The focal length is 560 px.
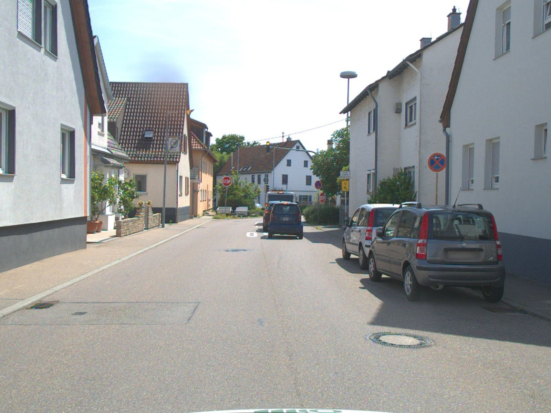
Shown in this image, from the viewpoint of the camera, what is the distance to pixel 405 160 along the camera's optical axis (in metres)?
25.0

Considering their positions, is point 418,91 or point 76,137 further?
point 418,91

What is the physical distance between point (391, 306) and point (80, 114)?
11.0 meters

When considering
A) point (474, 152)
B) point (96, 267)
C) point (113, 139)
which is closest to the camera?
point (96, 267)

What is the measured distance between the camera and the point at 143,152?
121 ft

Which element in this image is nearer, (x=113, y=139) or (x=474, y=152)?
(x=474, y=152)

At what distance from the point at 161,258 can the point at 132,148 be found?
2355cm

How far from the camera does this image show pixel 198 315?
7524 millimetres

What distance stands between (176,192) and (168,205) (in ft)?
3.25

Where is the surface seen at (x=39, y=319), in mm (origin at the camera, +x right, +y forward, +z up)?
(-3130, 7336, -1424)

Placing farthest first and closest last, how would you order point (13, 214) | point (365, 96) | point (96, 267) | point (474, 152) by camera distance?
point (365, 96)
point (474, 152)
point (96, 267)
point (13, 214)

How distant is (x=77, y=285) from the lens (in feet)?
33.6

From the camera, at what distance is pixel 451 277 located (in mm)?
8733

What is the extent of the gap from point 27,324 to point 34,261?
6024mm

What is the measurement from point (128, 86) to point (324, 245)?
25.2m

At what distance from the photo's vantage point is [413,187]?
24147mm

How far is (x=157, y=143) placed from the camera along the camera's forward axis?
3757 centimetres

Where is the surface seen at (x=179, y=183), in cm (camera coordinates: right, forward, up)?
(-660, 3826, 152)

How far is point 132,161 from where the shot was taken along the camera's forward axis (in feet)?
119

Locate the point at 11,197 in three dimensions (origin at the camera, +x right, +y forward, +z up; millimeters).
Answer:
(-5348, 11191, 167)

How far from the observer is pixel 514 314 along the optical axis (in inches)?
322

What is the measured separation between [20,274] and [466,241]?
8359 mm

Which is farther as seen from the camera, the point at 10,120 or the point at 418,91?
the point at 418,91
